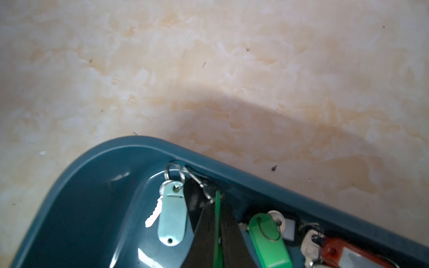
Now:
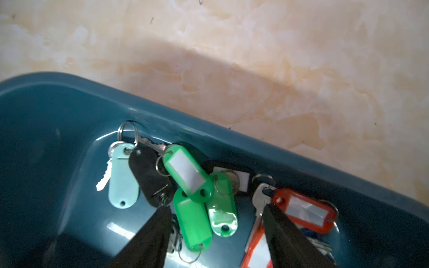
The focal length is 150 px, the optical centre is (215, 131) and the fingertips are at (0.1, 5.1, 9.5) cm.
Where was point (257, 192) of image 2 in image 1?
[306, 240]
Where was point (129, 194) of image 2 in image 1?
[176, 232]
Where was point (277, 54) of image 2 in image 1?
[322, 96]
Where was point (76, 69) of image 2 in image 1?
[136, 105]
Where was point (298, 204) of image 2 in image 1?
[353, 258]
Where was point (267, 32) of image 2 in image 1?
[311, 75]
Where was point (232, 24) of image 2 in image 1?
[277, 68]
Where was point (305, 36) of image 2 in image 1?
[349, 79]
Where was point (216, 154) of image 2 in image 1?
[261, 199]
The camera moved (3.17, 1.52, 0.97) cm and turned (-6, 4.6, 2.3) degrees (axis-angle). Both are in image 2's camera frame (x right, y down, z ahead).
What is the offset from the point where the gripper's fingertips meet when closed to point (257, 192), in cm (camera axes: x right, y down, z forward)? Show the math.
Same point in image 1: (306, 240)
Lens distortion: small
Without the rotation = (306, 240) rotated by (6, -4.6, -2.3) degrees = (289, 211)
Disparity in x = 289 - 257 = 32 px
Pixels from centre = 289 - 215 = 74 px
Depth = (focal length * move right - pixels from centre * move ahead) / disparity = (150 * 3.17 - 74 * 0.97) / 32 = (475.5 - 71.78) / 32 = 403.72 / 32 = 12.6 cm
Right of the camera ≈ 3.5 cm
Down from the camera ≈ 4.8 cm
Offset = (right, down, depth) - fingertips = (3.5, 4.8, 12.6) - (0.1, 5.1, 9.5) = (3.4, -0.3, 3.1) cm
Between the fingers? no
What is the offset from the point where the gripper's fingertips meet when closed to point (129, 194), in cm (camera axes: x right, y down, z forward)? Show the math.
Same point in image 1: (176, 232)
Lens distortion: small
Without the rotation = (176, 232) rotated by (6, -4.6, -2.3) degrees = (169, 214)
Disparity in x = 169 - 129 = 40 px
Pixels from centre = 169 - 215 = -46 px
Depth = (focal length * move right - pixels from centre * move ahead) / disparity = (150 * 3.17 - (-46) * 0.97) / 40 = (475.5 - (-44.62)) / 40 = 520.12 / 40 = 13.0 cm
Right of the camera ≈ -7.5 cm
Down from the camera ≈ 5.1 cm
Offset = (right, down, depth) - fingertips = (-7.5, 5.1, 13.0) - (0.1, 5.1, 9.5) = (-7.6, 0.0, 3.5) cm
Between the fingers? no
